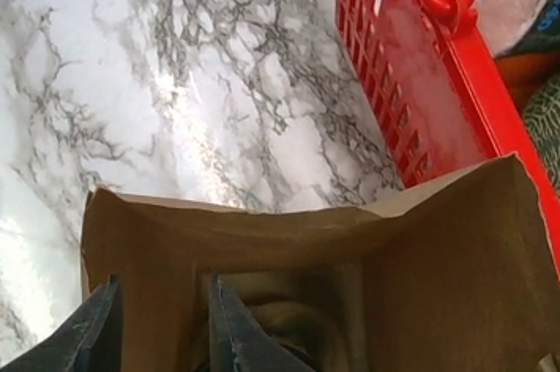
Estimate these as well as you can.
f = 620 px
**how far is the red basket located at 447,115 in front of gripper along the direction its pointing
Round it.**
16 centimetres or so.

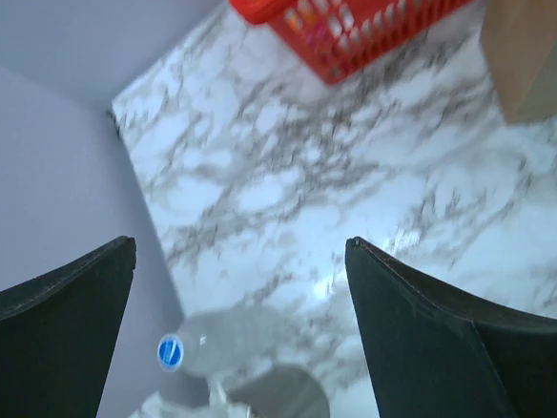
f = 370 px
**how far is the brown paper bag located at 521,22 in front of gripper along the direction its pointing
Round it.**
24 centimetres or so.

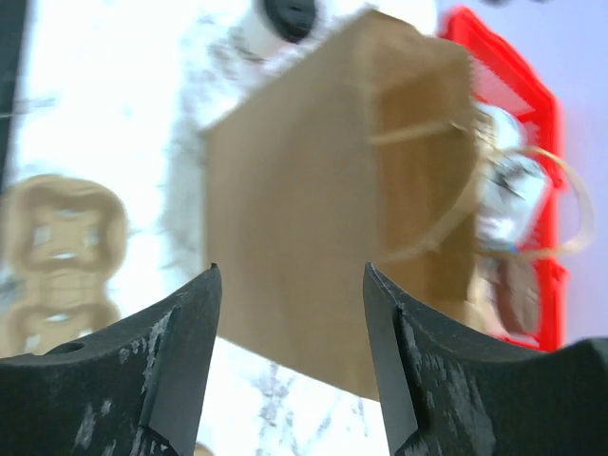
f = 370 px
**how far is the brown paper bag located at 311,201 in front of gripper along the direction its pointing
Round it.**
12 centimetres or so.

